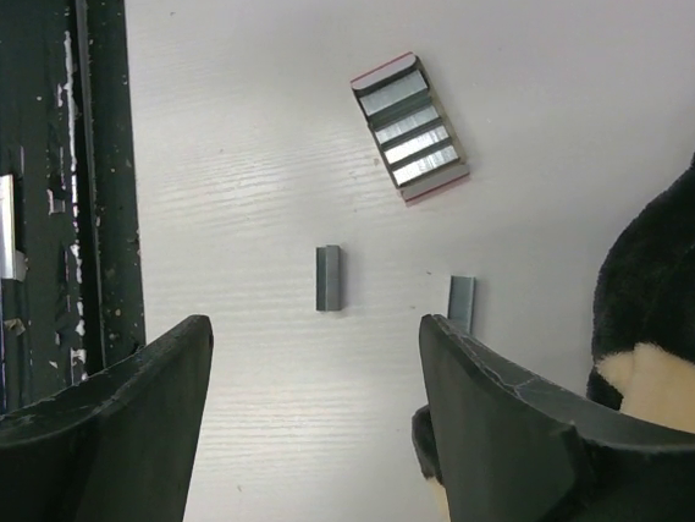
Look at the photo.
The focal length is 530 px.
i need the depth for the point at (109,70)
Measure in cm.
Approximately 33.9 cm.

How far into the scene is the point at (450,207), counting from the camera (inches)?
Depth: 11.6 in.

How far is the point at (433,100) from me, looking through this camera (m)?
Roughly 0.297 m from the viewpoint.

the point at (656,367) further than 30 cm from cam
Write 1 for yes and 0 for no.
0

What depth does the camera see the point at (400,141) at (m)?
0.298 m, roughly.

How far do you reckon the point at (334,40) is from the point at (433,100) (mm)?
Estimated: 71 mm.

